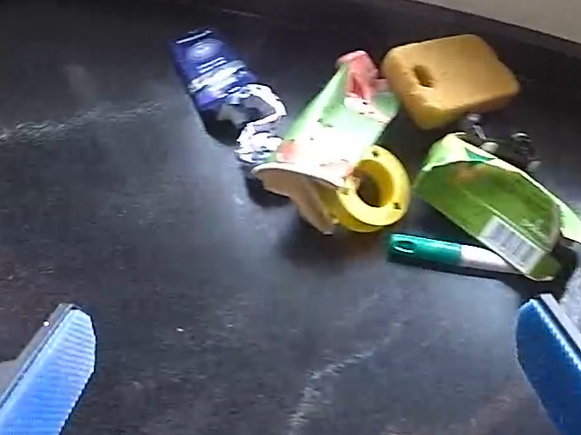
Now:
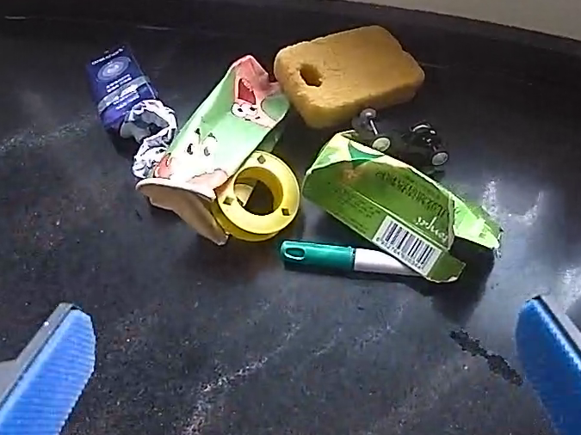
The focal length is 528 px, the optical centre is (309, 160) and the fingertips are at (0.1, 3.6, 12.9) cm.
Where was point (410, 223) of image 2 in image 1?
[516, 224]
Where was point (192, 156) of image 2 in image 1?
[315, 145]
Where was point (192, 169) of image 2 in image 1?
[318, 158]
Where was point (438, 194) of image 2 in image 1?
[544, 198]
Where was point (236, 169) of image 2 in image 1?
[356, 161]
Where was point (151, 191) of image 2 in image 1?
[269, 175]
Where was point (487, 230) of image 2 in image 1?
out of view
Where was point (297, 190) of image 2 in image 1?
[407, 185]
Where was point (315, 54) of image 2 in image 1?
[426, 56]
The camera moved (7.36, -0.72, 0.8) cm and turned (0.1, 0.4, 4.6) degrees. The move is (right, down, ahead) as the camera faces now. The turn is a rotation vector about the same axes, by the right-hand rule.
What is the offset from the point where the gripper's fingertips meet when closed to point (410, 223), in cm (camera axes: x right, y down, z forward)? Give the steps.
In image 1: (516, 224)
Lens distortion: too large to triangulate
Estimated depth: about 31.5 cm
Right of the camera: about 6.2 cm
Down from the camera: about 3.9 cm
From the fingertips = (right, down, depth) - fingertips = (6.2, 3.9, 31.5) - (0.1, 3.6, 12.9) = (6.1, 0.3, 18.6) cm
Between the fingers? no
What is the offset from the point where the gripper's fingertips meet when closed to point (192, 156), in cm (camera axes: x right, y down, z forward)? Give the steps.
In image 1: (315, 145)
Lens distortion: small
Corrected for the turn = (315, 145) rotated by (-0.1, -0.4, -4.6) degrees = (310, 146)
Disparity in x = 310 - 192 = 118 px
Pixels from centre = 310 - 309 = 1 px
Depth = (focal length * move right - pixels from centre * move ahead) / disparity = (528 * 7.36 - 1 * 0.8) / 118 = (3886.08 - 0.8) / 118 = 3885.28 / 118 = 32.9 cm
Right of the camera = (x - centre x) * depth / focal length = (192 - 309) * 32.9 / 528 = -7.3 cm
Down from the camera = (y - centre y) * depth / focal length = (156 - 160) * 32.9 / 528 = -0.2 cm
From the fingertips = (right, down, depth) - fingertips = (-7.3, -0.2, 32.9) - (0.1, 3.6, 12.9) = (-7.4, -3.8, 20.0) cm
Between the fingers? no
